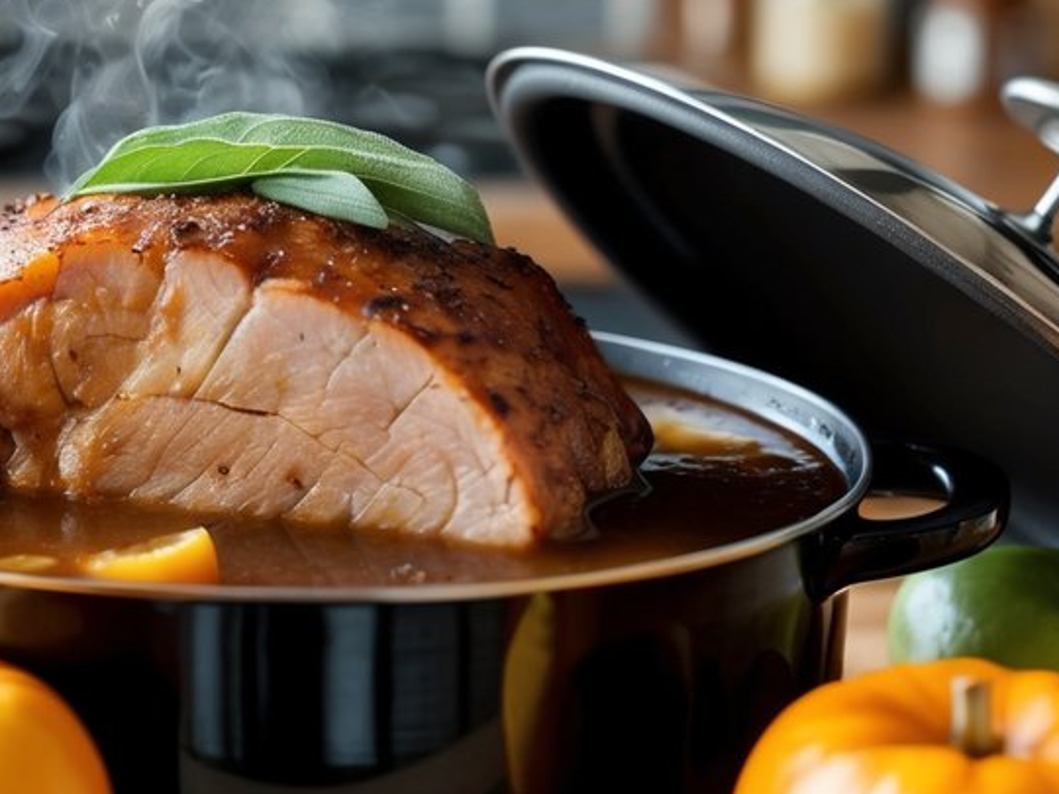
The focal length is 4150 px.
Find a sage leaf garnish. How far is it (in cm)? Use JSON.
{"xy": [297, 171], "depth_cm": 99.1}
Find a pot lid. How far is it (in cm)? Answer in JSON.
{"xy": [959, 328], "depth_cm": 104.1}
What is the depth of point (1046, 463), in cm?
106.9
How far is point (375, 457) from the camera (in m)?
0.966
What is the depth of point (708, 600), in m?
0.911
